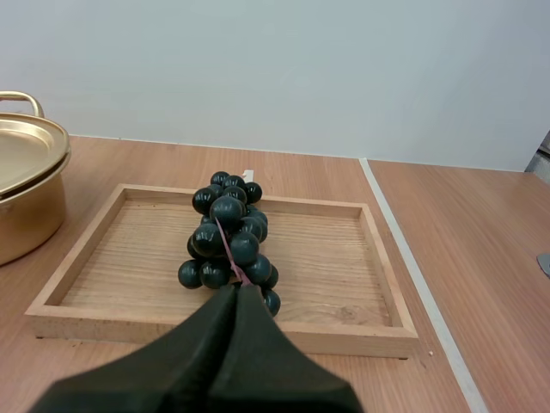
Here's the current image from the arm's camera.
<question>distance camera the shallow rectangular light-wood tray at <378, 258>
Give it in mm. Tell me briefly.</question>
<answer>The shallow rectangular light-wood tray at <378, 258> is at a depth of 291 mm.</answer>
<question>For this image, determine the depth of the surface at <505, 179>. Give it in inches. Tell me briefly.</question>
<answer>The surface at <505, 179> sits 19.1 in from the camera.</answer>
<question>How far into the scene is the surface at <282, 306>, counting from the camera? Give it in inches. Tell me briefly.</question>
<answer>The z-distance from the camera to the surface at <282, 306> is 10.1 in.</answer>
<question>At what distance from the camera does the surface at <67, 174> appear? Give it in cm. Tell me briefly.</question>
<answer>From the lens, the surface at <67, 174> is about 39.0 cm away.</answer>
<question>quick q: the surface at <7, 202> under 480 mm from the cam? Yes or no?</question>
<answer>yes</answer>
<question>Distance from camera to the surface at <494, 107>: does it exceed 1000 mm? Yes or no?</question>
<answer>no</answer>
